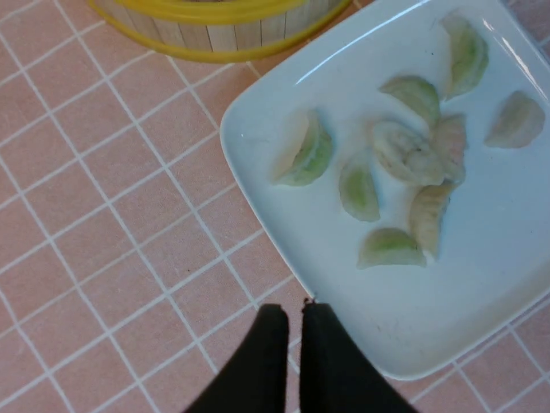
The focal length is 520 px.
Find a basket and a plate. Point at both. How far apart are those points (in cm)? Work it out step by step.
Basket: at (238, 30), depth ≈ 34.0 cm
Plate: at (543, 201), depth ≈ 37.7 cm
Gap across the image ≈ 24.5 cm
Depth gap = 37.7 - 34.0 = 3.7 cm
Straight-line distance = sqrt(gap across the image^2 + depth gap^2) = sqrt(24.5^2 + 3.7^2) = 24.8 cm
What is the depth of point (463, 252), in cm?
37.1
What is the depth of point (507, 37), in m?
0.384
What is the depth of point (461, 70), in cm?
37.4
